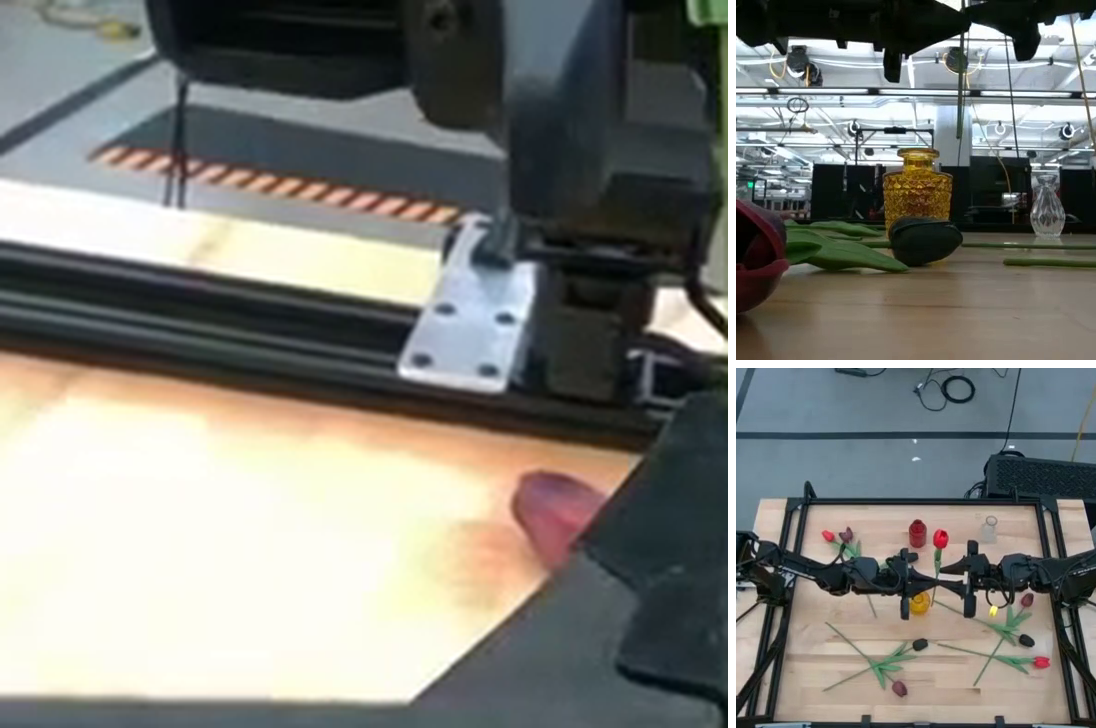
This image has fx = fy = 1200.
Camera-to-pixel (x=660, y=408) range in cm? roughly 54 cm
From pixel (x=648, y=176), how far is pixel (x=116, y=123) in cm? roughly 295 cm
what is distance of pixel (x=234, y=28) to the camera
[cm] roughly 18 cm
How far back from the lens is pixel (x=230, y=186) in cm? roughly 294 cm
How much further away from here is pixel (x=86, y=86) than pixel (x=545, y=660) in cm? roughly 348 cm
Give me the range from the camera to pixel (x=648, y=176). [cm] roughly 48 cm
